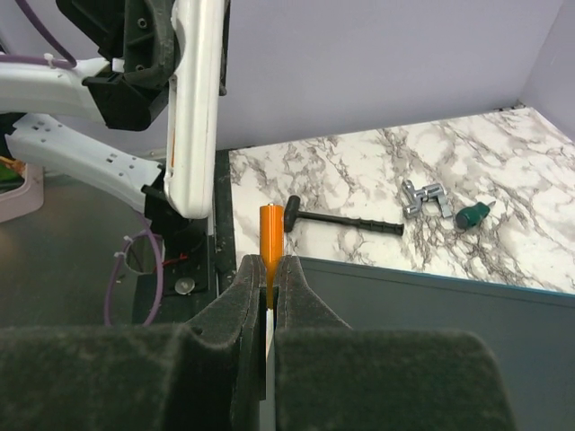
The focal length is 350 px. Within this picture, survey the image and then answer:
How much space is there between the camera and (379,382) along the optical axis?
1.20 inches

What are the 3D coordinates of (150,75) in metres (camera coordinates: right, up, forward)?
(-0.085, 0.087, 0.214)

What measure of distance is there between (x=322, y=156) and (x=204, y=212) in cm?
56.4

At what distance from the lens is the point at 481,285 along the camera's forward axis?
46.6cm

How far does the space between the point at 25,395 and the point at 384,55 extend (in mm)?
800

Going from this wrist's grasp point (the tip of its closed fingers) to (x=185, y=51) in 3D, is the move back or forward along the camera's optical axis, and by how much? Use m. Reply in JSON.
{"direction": "forward", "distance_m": 0.033}

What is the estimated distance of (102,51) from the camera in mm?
329

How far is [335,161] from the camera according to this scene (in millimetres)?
723

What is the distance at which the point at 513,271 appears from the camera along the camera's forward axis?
52.5 cm

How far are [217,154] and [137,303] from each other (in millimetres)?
370

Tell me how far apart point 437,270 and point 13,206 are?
0.761 meters

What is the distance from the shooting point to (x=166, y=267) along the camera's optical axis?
1.842ft

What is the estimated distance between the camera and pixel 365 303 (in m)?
0.462

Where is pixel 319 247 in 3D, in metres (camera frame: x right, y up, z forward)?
(0.048, -0.049, 0.580)

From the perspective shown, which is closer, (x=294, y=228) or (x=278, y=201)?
(x=294, y=228)

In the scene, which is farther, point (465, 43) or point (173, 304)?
point (465, 43)

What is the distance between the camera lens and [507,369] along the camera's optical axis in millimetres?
394

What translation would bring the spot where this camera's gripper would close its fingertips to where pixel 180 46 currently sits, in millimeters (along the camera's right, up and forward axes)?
(-52, 111, 38)

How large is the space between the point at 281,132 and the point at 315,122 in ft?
0.266

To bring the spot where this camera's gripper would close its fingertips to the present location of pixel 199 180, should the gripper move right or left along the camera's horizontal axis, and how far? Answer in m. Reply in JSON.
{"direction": "left", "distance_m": 0.042}

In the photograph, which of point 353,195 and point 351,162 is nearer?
point 353,195

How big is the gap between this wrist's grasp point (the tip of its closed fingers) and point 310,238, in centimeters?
44.7

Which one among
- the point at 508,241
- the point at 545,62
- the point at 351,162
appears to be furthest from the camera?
the point at 545,62

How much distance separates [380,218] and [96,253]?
0.491 m

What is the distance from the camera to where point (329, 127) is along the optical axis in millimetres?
820

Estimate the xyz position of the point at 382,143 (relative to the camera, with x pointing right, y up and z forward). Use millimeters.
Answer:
(197, 158, 752)

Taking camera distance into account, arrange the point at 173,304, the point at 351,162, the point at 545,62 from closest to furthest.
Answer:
1. the point at 173,304
2. the point at 351,162
3. the point at 545,62
